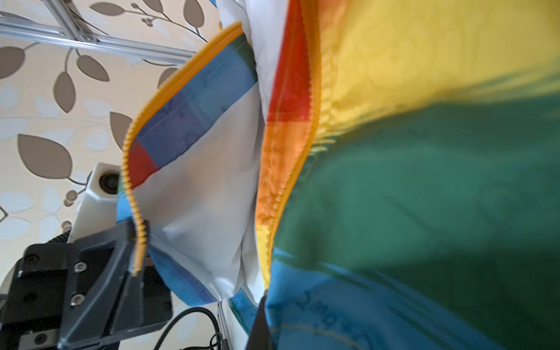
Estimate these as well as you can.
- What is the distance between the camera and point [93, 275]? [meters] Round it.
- 0.17 meters
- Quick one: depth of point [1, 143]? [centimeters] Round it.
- 60 centimeters
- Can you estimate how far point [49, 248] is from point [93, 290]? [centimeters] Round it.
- 6 centimeters
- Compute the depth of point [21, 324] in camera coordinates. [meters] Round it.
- 0.16 meters
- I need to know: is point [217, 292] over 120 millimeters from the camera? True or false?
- True
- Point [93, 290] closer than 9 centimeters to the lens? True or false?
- False
